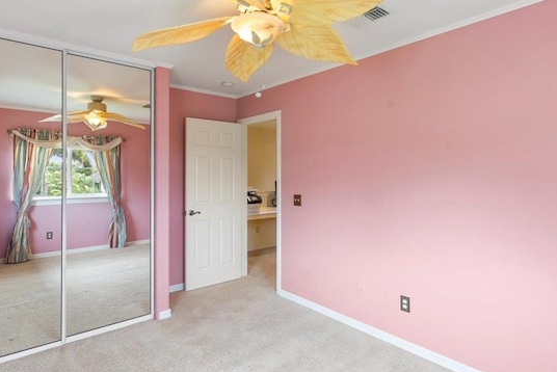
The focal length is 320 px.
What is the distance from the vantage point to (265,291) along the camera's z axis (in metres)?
3.78

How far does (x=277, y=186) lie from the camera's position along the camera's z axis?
145 inches

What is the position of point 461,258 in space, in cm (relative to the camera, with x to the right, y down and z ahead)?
(127, 50, 223)

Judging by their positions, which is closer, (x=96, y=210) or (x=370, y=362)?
(x=370, y=362)

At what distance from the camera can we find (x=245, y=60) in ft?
6.33

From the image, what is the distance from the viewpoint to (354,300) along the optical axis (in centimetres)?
292

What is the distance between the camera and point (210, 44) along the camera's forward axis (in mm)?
2562

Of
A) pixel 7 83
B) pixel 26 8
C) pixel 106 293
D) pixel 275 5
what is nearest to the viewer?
pixel 275 5

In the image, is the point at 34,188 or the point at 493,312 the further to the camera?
the point at 34,188

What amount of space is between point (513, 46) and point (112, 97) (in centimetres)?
304

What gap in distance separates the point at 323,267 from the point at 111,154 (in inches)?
87.6

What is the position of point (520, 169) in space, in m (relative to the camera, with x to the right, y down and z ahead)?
(1.48, -0.10, 1.96)

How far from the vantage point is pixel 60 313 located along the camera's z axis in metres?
2.66

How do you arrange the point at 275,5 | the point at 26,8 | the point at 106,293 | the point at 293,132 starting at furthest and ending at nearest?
the point at 293,132 > the point at 106,293 > the point at 26,8 > the point at 275,5

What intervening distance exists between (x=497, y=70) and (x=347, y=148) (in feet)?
4.11

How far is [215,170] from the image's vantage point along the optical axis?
3.99m

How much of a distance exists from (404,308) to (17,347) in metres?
2.98

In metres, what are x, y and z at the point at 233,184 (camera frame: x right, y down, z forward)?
(-0.58, -0.02, 4.14)

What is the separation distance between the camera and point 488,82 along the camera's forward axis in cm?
207

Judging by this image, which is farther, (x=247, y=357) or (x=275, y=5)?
(x=247, y=357)

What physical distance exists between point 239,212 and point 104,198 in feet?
5.65

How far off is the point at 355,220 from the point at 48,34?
284cm

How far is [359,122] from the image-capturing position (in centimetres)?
285
